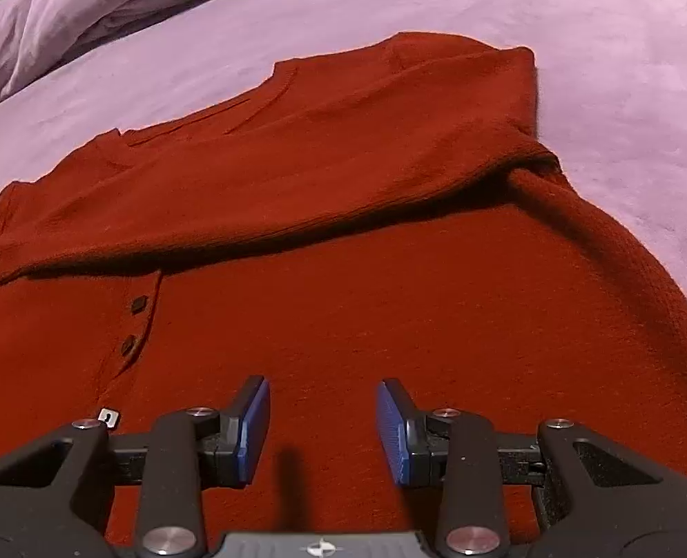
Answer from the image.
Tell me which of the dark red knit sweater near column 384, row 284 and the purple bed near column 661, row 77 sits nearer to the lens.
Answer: dark red knit sweater
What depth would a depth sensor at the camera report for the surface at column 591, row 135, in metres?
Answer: 0.261
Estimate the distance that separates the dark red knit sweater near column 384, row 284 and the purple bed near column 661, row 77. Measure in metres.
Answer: 0.249
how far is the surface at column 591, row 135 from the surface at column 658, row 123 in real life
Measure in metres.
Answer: 0.046
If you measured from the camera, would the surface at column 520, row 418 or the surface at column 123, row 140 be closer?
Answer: surface at column 520, row 418
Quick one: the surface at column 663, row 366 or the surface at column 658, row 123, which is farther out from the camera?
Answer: surface at column 658, row 123
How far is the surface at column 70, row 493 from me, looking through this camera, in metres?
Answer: 0.062
